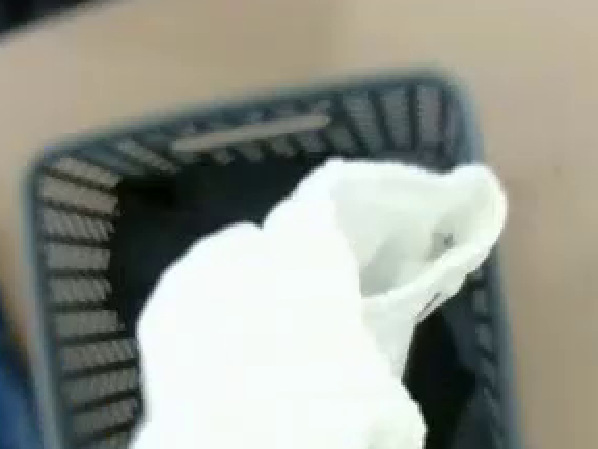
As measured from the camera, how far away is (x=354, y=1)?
46.7 cm

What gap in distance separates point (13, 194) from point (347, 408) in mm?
426

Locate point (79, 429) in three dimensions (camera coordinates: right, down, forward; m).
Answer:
(-0.113, 0.101, 0.366)

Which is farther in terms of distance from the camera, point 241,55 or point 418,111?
point 241,55

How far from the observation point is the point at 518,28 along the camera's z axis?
444 millimetres

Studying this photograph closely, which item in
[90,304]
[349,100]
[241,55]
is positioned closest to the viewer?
[349,100]

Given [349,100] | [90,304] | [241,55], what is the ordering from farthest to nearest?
[241,55]
[90,304]
[349,100]

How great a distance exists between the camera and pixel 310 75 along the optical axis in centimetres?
46.7

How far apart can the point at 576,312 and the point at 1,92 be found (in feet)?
1.359

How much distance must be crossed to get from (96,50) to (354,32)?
0.175 m

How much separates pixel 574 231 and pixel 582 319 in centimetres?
5.2

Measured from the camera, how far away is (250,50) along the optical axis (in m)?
0.477

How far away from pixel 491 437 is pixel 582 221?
0.138 m

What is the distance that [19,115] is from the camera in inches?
20.04

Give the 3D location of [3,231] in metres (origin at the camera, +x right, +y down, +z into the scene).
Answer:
(-0.206, 0.000, 0.503)

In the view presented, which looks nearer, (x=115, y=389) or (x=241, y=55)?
(x=115, y=389)

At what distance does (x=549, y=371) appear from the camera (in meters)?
0.421

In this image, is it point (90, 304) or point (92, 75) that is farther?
point (92, 75)

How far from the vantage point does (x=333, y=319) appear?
142 mm

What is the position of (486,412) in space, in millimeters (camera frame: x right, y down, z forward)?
(108, 106, 416)

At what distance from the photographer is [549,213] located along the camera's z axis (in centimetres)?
42.9

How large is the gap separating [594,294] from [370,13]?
0.219m

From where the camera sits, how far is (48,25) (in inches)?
20.13
